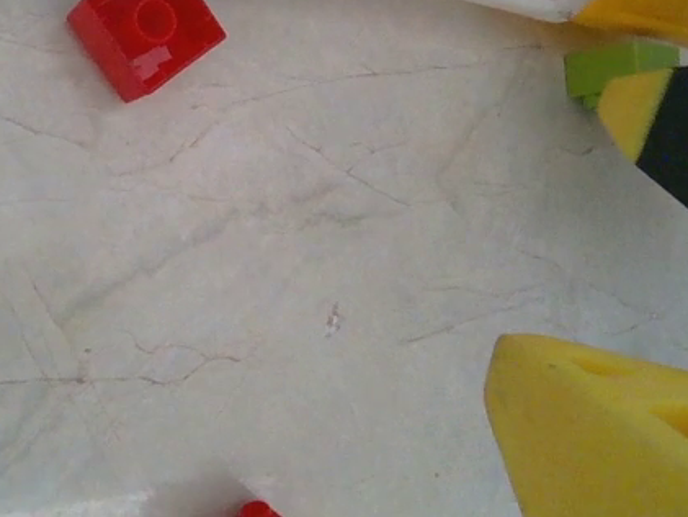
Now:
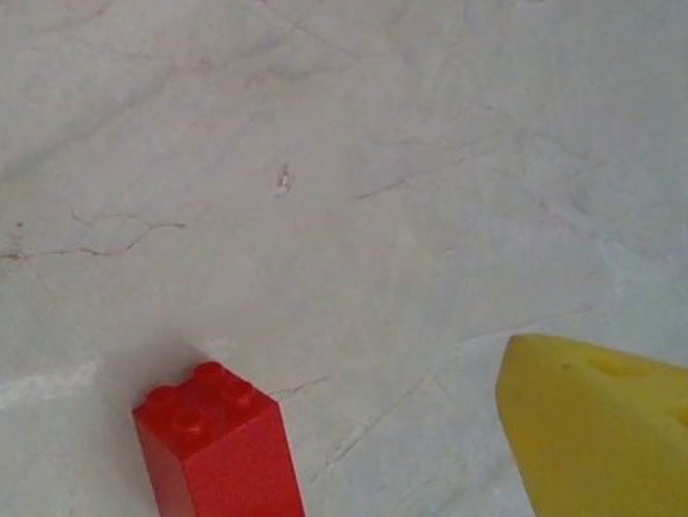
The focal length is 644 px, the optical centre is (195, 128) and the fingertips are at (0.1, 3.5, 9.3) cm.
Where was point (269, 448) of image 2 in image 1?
out of view
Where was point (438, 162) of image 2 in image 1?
[487, 309]
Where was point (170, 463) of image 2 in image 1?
out of view
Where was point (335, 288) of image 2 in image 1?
[384, 433]
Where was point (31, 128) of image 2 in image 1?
[105, 261]
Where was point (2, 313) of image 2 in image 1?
[65, 435]
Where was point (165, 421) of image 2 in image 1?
out of view
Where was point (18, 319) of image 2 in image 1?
[79, 443]
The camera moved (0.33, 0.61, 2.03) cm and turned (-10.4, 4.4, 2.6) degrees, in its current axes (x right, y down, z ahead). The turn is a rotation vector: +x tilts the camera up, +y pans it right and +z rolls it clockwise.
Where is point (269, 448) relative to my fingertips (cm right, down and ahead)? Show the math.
In image 1: out of view, so can't triangulate
Depth by eye ≈ 17.3 cm
Right of the camera = (x - centre x) × depth / focal length = (269 - 195) × 17.3 / 644 = 2.0 cm
Down from the camera = (y - centre y) × depth / focal length = (448 - 128) × 17.3 / 644 = 8.6 cm
From the fingertips = (right, down, depth) - fingertips = (2.0, 8.6, 17.3) - (0.1, 3.5, 9.3) = (1.9, 5.1, 8.0) cm
Between the fingers? no
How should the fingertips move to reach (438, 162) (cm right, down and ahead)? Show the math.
In image 1: (487, 309)
Lens distortion: small, but the shift is too small to rely on once the turn is undone
Depth by eye ≈ 25.0 cm
Right of the camera = (x - centre x) × depth / focal length = (438 - 195) × 25.0 / 644 = 9.4 cm
Down from the camera = (y - centre y) × depth / focal length = (162 - 128) × 25.0 / 644 = 1.3 cm
From the fingertips = (right, down, depth) - fingertips = (9.4, 1.3, 25.0) - (0.1, 3.5, 9.3) = (9.3, -2.2, 15.7) cm
Between the fingers? no
